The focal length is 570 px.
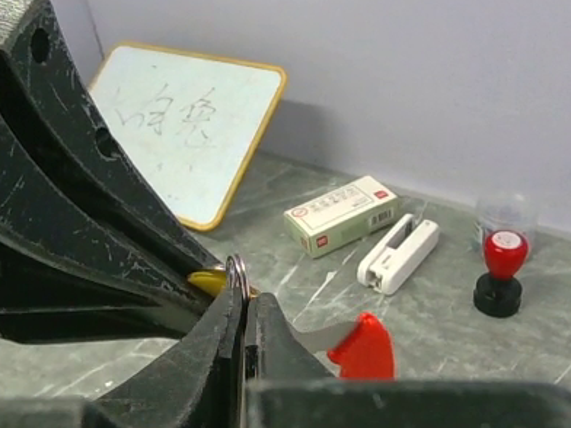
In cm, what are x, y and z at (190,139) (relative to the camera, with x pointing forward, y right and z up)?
(68.5, -11.4, 8.9)

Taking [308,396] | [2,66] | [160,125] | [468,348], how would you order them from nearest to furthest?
[308,396] → [2,66] → [468,348] → [160,125]

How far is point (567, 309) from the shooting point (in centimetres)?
51.8

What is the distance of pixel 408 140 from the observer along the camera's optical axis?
0.687 meters

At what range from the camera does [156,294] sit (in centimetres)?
16.5

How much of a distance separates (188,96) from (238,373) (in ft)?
2.140

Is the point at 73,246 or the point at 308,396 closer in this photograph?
the point at 308,396

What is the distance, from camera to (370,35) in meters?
0.639

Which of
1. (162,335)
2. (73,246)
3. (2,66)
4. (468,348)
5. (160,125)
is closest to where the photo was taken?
(2,66)

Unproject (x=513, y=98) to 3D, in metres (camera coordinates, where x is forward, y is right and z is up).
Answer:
(0.587, 0.230, 0.117)

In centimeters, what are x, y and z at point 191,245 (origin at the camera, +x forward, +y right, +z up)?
(17.4, -2.9, -1.0)

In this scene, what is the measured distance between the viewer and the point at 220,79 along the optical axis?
0.703 meters

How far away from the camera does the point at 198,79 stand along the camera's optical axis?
0.718 m

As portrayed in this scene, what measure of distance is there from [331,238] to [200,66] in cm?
29.1

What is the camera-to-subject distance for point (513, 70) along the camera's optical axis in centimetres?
57.2

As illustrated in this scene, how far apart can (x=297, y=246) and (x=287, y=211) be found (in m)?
0.040

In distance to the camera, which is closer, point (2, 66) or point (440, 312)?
point (2, 66)

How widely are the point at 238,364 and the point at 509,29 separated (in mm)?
546

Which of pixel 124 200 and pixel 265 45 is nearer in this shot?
pixel 124 200

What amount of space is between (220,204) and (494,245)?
11.34 inches

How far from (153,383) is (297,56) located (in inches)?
26.00

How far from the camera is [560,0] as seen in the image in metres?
0.515

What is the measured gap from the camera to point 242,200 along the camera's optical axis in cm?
71.3
